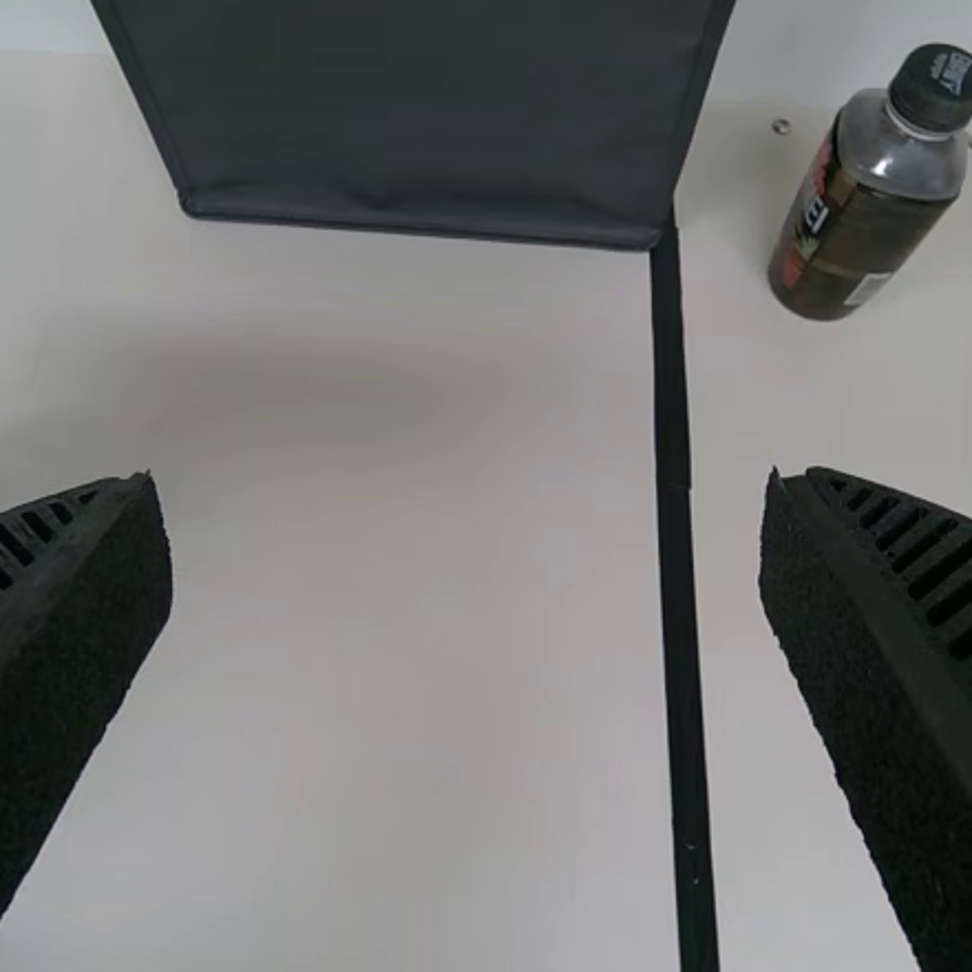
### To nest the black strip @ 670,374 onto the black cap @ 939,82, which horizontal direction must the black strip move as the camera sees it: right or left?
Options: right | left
right

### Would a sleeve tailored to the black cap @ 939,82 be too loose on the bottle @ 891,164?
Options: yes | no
no

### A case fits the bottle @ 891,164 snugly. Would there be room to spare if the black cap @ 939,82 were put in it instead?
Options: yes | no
yes

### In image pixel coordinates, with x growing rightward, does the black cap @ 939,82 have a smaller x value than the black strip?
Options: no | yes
no

